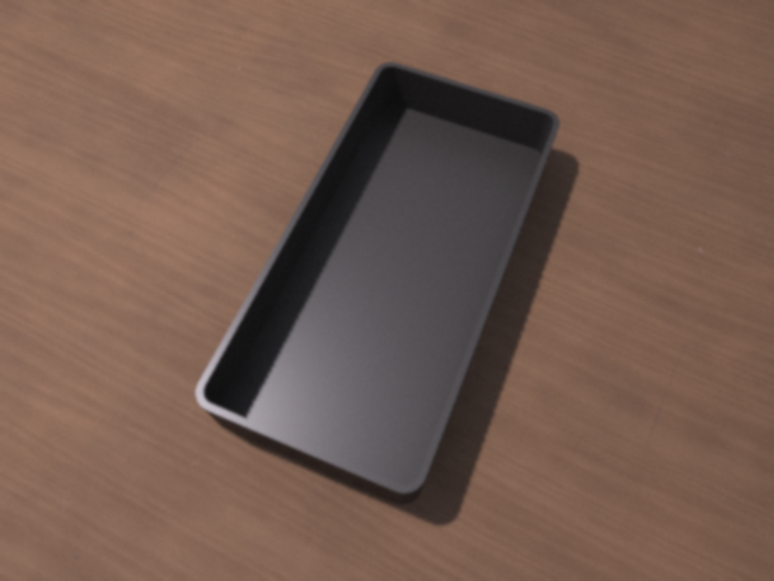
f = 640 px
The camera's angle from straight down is 26 degrees.
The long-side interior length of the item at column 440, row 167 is 17 cm.
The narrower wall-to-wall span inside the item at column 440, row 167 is 8 cm.
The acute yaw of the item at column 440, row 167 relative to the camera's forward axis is 23 degrees.
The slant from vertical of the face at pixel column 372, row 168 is 90 degrees.
